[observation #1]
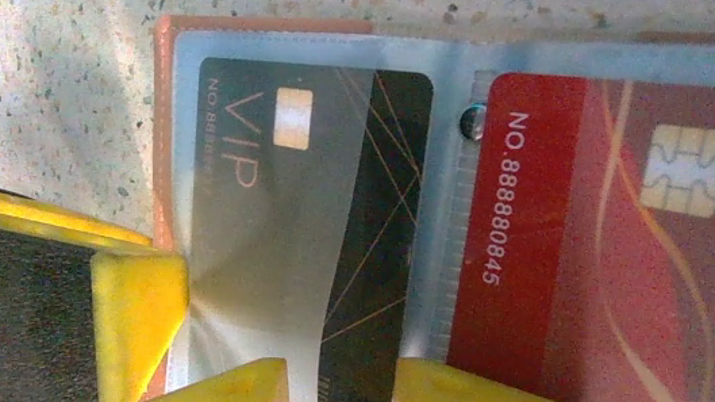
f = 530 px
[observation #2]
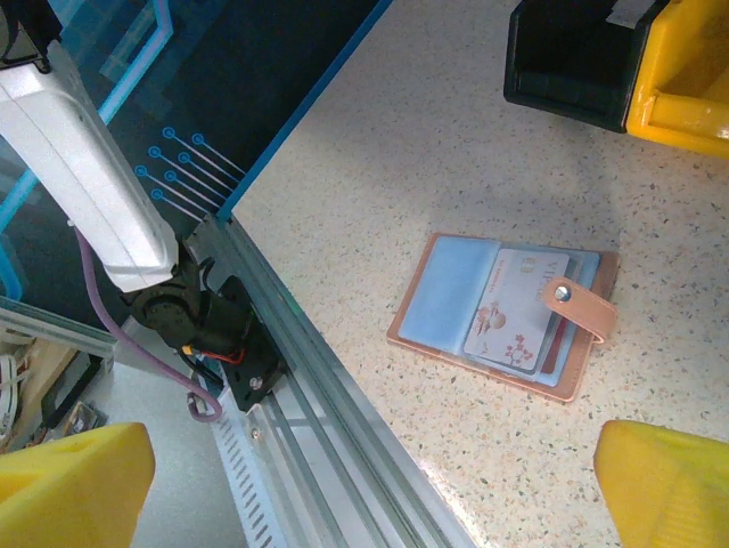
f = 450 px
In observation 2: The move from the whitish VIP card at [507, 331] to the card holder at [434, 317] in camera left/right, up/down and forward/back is 0.044 m to the left, 0.007 m up and 0.046 m forward.
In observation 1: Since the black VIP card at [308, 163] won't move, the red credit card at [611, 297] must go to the left in the image to meet it.
